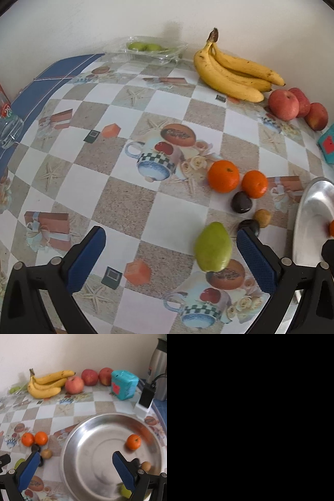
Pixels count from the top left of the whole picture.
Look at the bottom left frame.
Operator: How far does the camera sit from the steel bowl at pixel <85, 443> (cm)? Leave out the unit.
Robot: 21.9
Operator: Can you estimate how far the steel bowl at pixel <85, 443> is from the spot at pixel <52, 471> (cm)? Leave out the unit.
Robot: 10.3
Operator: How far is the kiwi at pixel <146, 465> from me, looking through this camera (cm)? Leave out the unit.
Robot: 14.8
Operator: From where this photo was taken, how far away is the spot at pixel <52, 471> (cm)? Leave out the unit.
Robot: 18.0
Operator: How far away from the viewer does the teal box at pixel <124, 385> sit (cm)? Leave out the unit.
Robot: 26.5
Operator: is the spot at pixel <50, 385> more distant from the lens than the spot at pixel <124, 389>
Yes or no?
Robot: yes
